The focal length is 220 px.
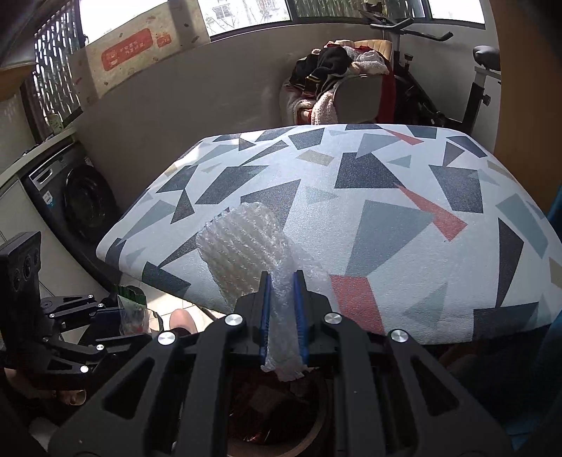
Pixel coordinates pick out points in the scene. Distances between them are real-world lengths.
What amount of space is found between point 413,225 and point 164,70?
140.7cm

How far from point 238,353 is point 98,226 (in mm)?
1390

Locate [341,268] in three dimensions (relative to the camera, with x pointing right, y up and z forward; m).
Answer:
(0.067, -0.048, 0.229)

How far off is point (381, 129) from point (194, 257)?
21.48 inches

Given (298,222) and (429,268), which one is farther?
(298,222)

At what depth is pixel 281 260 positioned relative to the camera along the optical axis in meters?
0.129

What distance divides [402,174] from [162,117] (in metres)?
1.325

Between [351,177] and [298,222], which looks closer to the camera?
[298,222]

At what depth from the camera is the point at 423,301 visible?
0.171 meters

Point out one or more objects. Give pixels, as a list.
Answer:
- white foam-net fruit sleeve (246, 252)

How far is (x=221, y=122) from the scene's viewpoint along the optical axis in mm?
1224

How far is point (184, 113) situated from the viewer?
1.106 metres

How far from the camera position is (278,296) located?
12.1cm

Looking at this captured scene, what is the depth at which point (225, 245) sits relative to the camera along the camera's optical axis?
141 millimetres

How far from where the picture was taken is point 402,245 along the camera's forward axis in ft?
0.746

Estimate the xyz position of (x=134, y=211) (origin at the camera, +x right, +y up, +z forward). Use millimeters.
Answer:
(-385, 37, 472)

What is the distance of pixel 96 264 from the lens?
0.867 metres

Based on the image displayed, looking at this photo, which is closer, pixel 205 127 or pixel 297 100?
pixel 297 100
